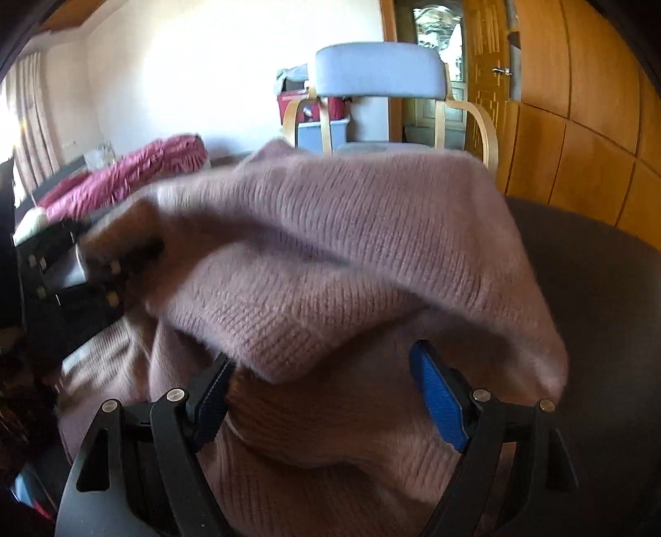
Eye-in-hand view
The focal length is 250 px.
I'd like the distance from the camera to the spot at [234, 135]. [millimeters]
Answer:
2239 mm
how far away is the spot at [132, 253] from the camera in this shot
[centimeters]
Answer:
15.3 cm
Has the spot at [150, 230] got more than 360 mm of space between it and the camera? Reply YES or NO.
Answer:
NO
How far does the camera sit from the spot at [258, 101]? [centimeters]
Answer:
198.5 cm
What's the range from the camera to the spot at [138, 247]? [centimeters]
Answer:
15.5 cm
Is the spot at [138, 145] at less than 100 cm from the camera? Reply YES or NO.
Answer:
NO
